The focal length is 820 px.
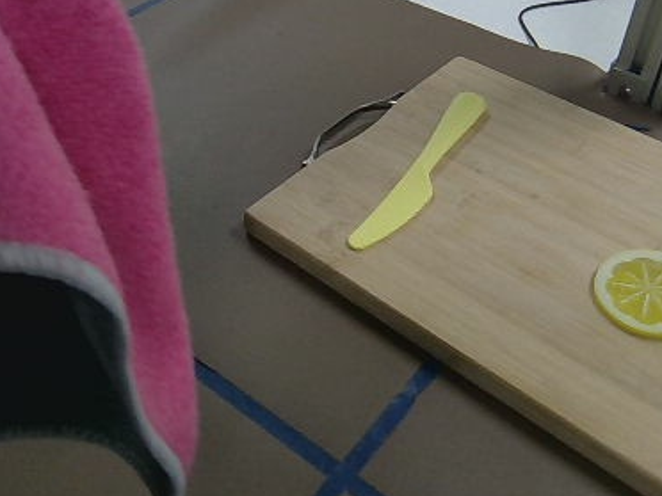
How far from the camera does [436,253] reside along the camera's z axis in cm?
48.3

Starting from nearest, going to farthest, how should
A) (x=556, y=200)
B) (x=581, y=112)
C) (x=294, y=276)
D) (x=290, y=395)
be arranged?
1. (x=290, y=395)
2. (x=294, y=276)
3. (x=556, y=200)
4. (x=581, y=112)

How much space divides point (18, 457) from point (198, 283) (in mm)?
136

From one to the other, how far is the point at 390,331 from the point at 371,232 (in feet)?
0.207

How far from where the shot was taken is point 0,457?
15.60 inches

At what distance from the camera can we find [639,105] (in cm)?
61.0

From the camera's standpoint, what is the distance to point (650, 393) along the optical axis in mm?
422

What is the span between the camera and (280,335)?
0.456 meters

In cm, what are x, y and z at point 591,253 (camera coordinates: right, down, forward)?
(15.0, 0.3, 48.8)

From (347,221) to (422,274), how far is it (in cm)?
5.8

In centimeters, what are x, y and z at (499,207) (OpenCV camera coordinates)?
(10.3, -2.6, 51.2)

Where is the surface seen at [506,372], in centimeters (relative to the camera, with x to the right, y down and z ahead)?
(8.8, 6.2, 42.7)

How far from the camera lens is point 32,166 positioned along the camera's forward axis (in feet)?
0.587

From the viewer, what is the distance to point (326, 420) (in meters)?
0.419

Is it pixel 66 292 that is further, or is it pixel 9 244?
pixel 66 292

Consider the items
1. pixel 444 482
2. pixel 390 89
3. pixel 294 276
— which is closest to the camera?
pixel 444 482

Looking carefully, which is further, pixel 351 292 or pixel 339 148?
pixel 339 148

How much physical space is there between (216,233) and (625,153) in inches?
10.81

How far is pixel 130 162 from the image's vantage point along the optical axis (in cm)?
20.7

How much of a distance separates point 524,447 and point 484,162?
0.198 metres

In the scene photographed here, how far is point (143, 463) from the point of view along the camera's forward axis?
0.710 ft

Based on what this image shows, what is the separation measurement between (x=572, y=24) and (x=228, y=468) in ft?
2.273

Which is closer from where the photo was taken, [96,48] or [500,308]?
[96,48]
